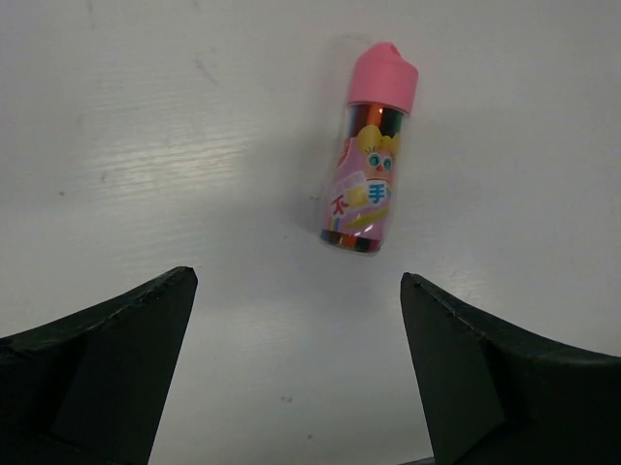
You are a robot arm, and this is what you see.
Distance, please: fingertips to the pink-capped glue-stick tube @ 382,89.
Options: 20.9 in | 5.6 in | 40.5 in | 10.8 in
5.6 in
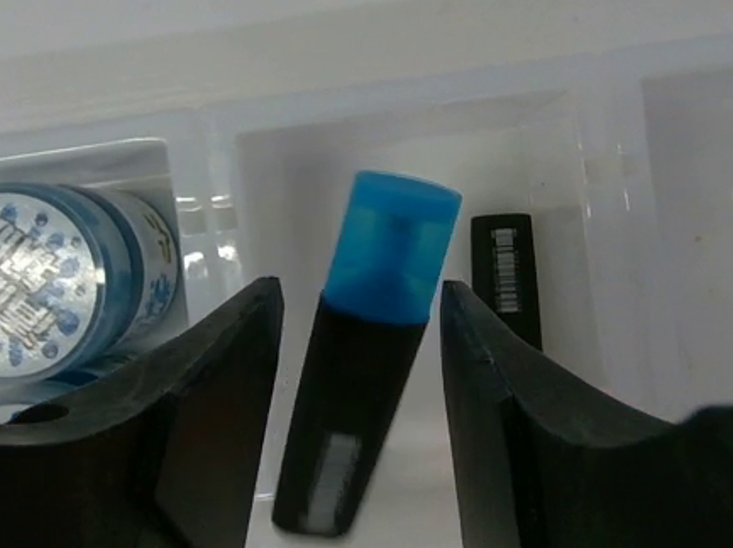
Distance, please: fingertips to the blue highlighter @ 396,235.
0.8 in.
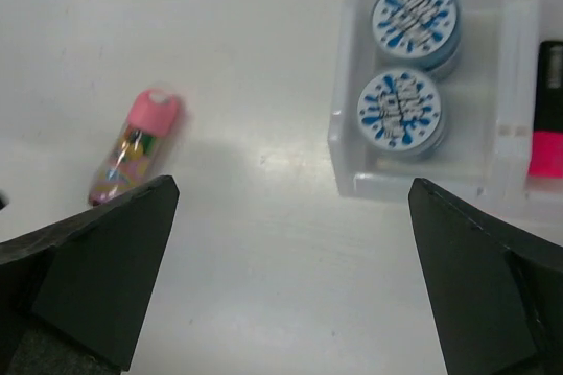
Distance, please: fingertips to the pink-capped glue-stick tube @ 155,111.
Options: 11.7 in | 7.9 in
11.7 in
